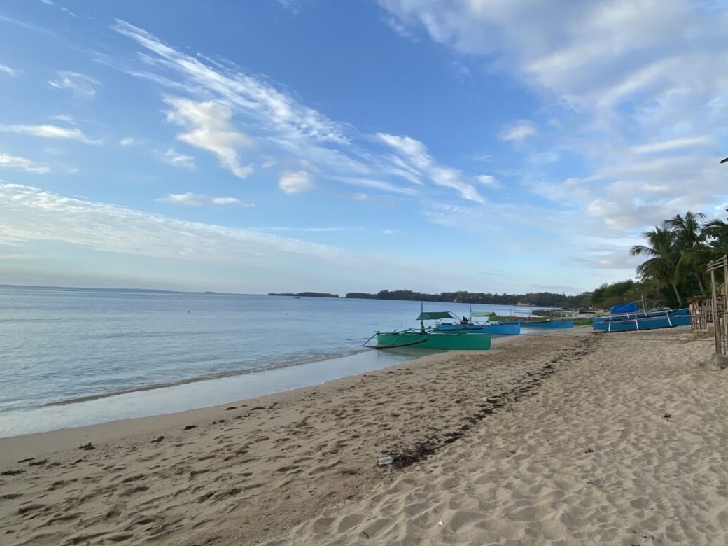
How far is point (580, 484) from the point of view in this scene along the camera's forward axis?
459 cm

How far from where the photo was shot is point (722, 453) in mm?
5083

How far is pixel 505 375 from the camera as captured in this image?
13.8 meters

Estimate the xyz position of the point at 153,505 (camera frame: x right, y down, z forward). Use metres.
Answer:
(-2.07, 2.32, 5.43)

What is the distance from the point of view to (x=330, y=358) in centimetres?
2358

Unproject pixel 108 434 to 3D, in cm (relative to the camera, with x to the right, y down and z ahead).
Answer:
(-448, 285, 964)

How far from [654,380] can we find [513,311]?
62393 millimetres

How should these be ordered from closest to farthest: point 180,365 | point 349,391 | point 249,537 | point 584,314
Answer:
point 249,537 → point 349,391 → point 180,365 → point 584,314

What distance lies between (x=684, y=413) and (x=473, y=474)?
403 cm

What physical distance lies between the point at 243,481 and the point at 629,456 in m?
4.33

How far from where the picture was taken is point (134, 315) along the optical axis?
52539mm

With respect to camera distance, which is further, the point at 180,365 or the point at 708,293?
the point at 708,293

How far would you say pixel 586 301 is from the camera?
72450 millimetres

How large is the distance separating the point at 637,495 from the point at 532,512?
1028mm

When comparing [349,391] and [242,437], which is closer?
[242,437]

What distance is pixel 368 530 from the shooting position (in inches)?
159

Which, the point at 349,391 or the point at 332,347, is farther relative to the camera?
the point at 332,347

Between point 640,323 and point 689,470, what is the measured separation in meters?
29.1

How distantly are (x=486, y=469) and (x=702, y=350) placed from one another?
12199 mm

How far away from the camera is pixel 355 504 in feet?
15.4

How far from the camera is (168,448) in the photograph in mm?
7999

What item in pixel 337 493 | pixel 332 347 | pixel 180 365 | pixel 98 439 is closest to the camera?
pixel 337 493

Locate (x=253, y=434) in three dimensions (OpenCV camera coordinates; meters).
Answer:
(-1.72, 2.59, 8.44)
